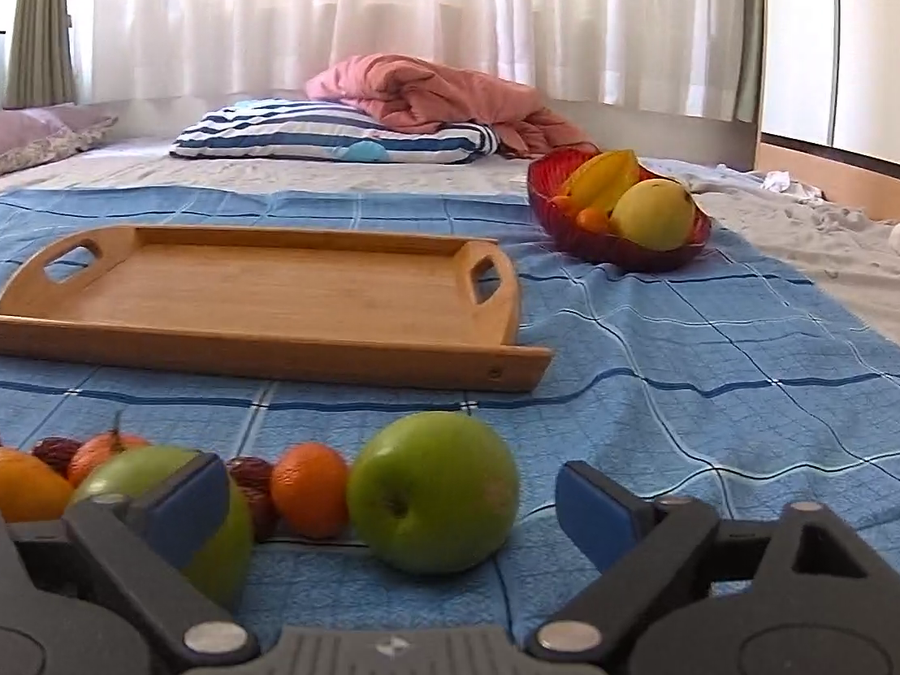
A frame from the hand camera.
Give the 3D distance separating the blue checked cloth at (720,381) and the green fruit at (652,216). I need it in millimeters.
262 mm

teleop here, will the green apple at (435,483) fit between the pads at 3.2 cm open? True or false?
false

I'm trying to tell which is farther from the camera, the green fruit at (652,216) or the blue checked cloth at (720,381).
the green fruit

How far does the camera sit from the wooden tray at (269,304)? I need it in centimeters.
43.4 cm

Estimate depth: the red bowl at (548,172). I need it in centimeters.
70.5 cm

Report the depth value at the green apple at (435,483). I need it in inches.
7.4 in

